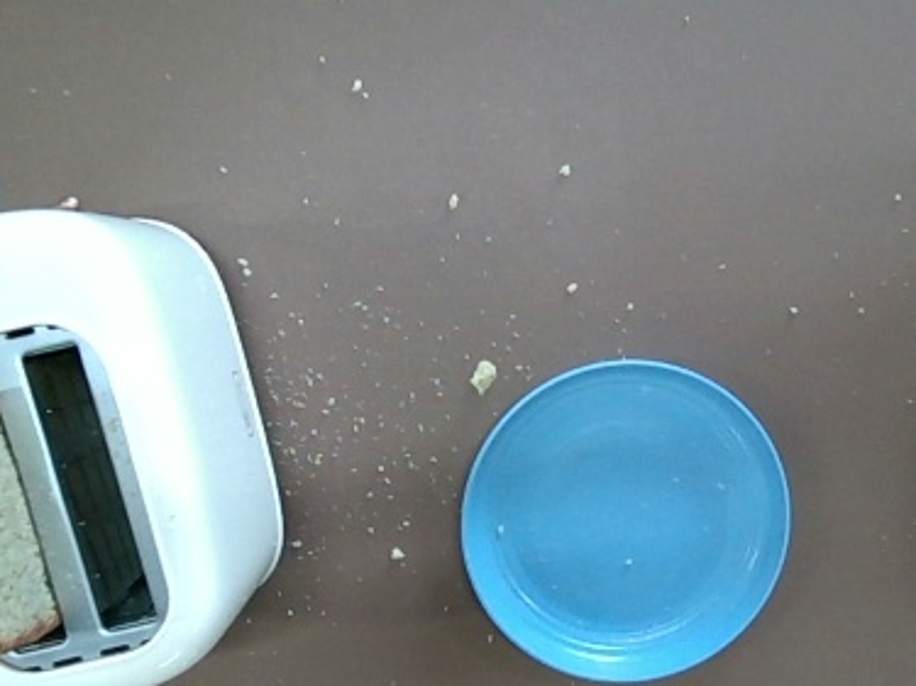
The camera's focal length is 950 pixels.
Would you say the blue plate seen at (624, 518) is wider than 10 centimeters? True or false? True.
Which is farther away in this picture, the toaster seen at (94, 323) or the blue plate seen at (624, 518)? The blue plate.
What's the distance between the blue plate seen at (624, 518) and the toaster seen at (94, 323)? 12.9 inches.
